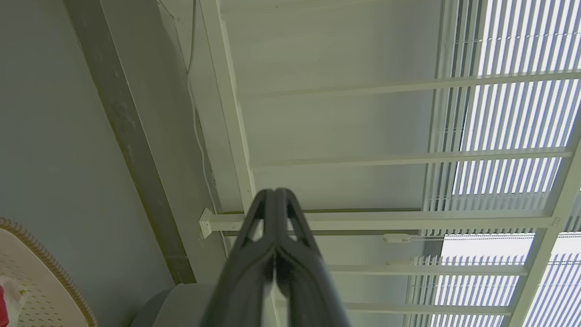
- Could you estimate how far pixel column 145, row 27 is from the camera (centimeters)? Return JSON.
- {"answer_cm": 73.1}
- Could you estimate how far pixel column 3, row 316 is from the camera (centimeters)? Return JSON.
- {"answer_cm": 35.5}
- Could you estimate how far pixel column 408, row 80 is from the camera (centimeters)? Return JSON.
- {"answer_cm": 85.5}
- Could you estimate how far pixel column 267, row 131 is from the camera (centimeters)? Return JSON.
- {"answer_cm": 94.9}
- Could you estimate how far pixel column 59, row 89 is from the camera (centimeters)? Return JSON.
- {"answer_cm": 55.6}
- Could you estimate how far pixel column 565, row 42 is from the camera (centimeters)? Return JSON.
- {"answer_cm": 73.6}
